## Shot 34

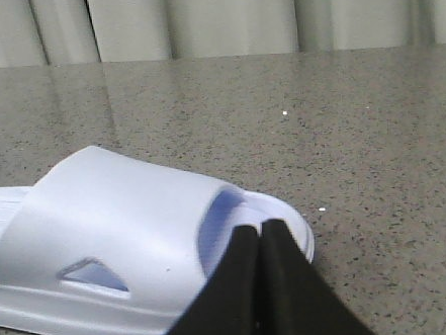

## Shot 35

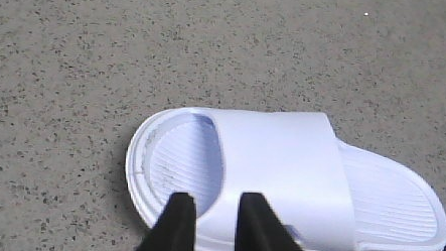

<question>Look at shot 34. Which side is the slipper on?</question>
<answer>left</answer>
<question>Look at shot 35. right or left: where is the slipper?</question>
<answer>right</answer>
